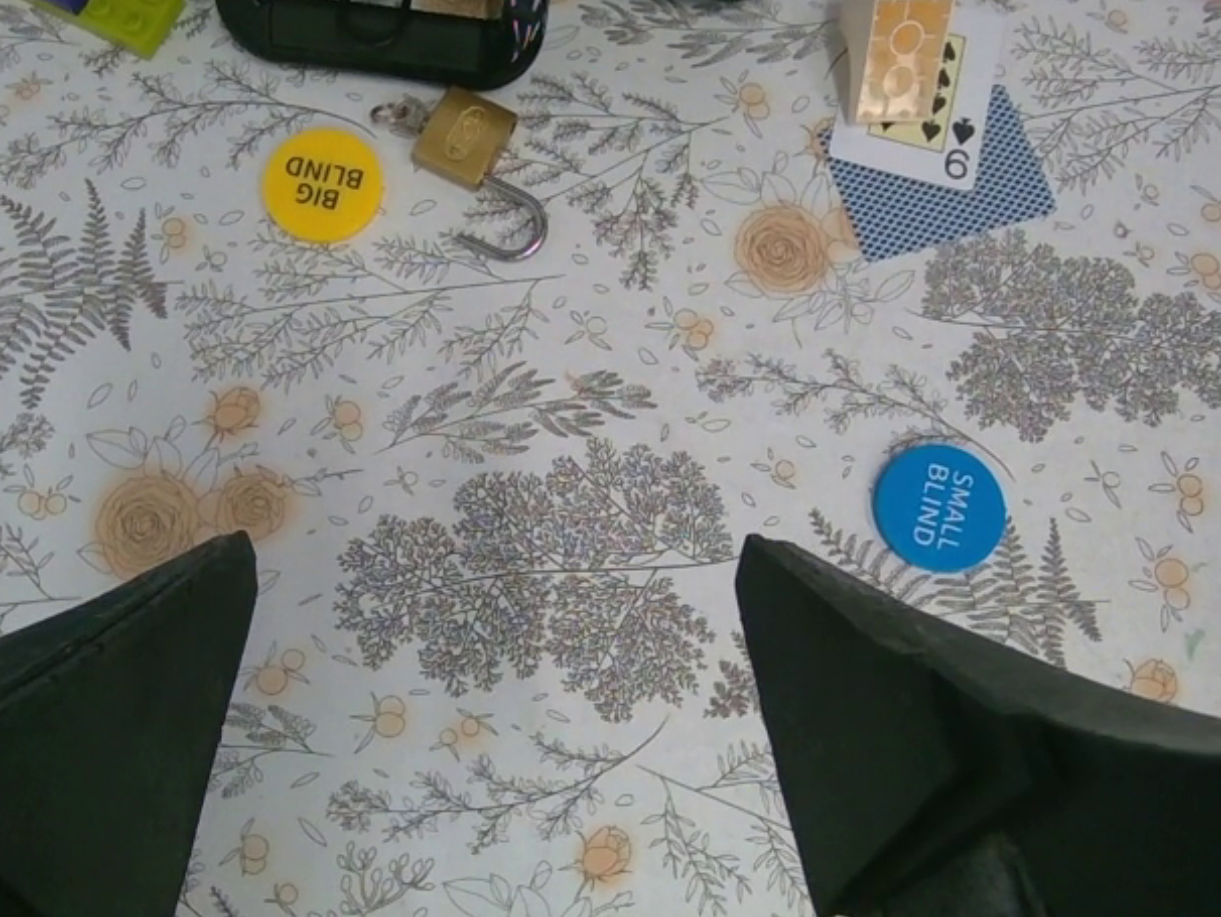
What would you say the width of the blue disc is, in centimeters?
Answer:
5.1 cm
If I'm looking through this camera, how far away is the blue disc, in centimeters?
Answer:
33.6 cm
